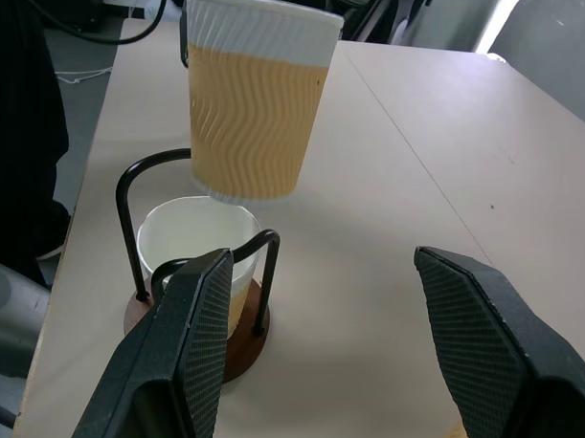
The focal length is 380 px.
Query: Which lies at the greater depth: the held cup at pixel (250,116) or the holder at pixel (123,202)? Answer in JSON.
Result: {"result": "holder"}
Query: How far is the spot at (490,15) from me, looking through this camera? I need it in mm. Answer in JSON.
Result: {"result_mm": 1124}
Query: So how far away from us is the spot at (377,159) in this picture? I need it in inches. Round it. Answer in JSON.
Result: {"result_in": 19}
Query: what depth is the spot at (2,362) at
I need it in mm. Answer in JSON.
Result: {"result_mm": 409}
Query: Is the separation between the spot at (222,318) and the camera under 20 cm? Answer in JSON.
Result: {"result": true}
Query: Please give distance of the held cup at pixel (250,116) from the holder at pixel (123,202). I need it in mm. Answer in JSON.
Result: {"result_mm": 90}
